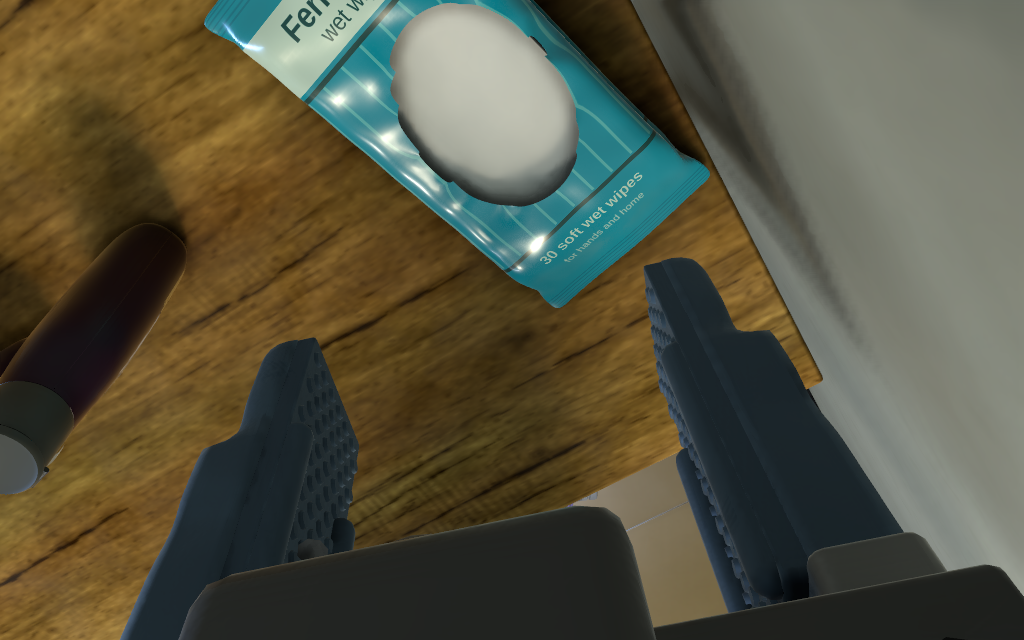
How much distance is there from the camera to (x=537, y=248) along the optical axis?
1.220ft

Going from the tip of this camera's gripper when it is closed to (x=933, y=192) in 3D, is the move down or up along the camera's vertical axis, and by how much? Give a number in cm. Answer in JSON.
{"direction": "up", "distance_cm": 3.9}

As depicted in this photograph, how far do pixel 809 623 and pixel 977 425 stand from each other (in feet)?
0.846

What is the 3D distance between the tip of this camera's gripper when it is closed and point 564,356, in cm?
28.6

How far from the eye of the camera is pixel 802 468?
0.314 ft

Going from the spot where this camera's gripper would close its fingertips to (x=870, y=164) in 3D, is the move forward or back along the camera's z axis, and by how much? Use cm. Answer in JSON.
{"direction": "forward", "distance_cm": 7.6}

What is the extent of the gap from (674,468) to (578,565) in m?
1.494

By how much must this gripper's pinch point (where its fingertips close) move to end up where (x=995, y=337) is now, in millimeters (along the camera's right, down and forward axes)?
(130, -3, 51)

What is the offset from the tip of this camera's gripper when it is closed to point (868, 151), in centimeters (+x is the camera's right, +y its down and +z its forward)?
(10.6, -5.6, 7.1)

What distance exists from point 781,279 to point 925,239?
1.711 feet

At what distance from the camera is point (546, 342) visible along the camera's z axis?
0.436 metres

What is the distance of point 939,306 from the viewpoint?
9.69 inches

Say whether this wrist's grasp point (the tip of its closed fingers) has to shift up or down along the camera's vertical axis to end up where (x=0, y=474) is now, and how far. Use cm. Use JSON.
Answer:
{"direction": "down", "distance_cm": 4.5}

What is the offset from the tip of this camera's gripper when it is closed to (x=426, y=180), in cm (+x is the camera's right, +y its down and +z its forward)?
(-3.4, -6.9, 19.1)

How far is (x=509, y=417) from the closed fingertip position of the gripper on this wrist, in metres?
0.307

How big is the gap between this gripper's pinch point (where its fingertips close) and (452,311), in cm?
26.7

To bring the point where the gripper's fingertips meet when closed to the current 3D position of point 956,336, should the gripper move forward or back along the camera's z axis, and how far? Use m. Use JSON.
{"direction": "forward", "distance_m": 0.088}

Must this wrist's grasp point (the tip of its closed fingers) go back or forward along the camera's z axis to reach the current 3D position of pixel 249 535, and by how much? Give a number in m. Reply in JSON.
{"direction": "back", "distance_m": 0.050}

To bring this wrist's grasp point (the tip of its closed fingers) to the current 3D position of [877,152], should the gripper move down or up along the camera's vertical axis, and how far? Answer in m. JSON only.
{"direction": "up", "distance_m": 0.054}

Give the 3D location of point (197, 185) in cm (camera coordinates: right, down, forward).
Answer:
(-15.0, -6.4, 38.0)
